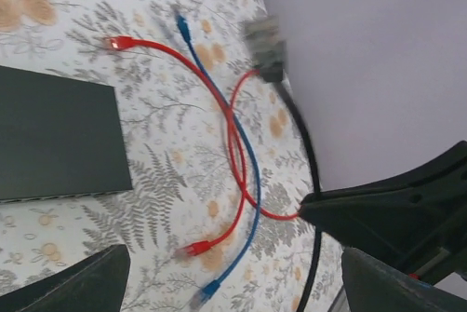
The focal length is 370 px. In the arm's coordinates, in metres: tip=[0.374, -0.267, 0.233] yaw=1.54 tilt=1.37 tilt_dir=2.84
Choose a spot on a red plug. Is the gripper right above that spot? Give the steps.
Red plug: at (200, 248)
Where the gripper would land: (12, 293)
Error right in the image ≈ 0.179 m
Error up in the image ≈ 0.070 m
Image right, in the arm's axes = (cos(yaw), sin(yaw)) = (cos(1.54), sin(1.54)) = (0.031, 1.000)
Image up, in the arm's axes = (-sin(yaw), cos(yaw)) = (-1.000, 0.031)
Move = error right × image right + error up × image up = 0.179 × (0.031, 1.000) + 0.070 × (-1.000, 0.031) = (-0.064, 0.181) m
Goal = tip + move = (0.374, -0.267) + (-0.064, 0.181) = (0.310, -0.086) m
Length of the move = √((-0.064)² + 0.181²) = 0.192 m
Lined up (within 0.02 m)? 0.192 ≥ 0.02, so no
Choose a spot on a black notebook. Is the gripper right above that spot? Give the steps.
Black notebook: at (33, 136)
Where the gripper would land: (12, 293)
Error right in the image ≈ -0.021 m, after correcting for the viewing angle (in raw pixels, the point is right of the landing spot)
Error up in the image ≈ 0.112 m
Image right, in the arm's axes = (cos(yaw), sin(yaw)) = (cos(1.54), sin(1.54)) = (0.031, 1.000)
Image up, in the arm's axes = (-sin(yaw), cos(yaw)) = (-1.000, 0.031)
Move = error right × image right + error up × image up = -0.021 × (0.031, 1.000) + 0.112 × (-1.000, 0.031) = (-0.113, -0.018) m
Goal = tip + move = (0.374, -0.267) + (-0.113, -0.018) = (0.261, -0.285) m
Length of the move = √((-0.113)² + (-0.018)²) = 0.114 m
Lined up (within 0.02 m)? 0.114 ≥ 0.02, so no
